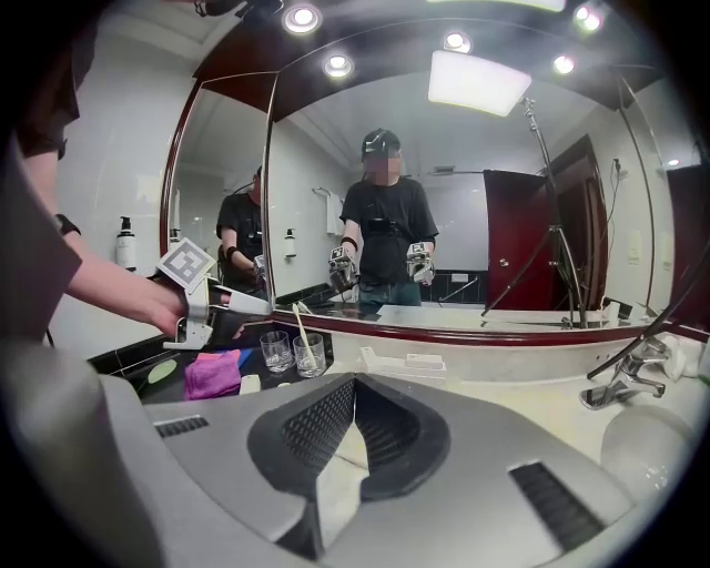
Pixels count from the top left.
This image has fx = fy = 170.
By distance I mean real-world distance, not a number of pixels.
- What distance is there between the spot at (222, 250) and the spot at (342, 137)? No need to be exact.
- 1.35 metres
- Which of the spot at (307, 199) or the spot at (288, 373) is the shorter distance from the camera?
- The spot at (288, 373)
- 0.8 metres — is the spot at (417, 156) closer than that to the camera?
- No
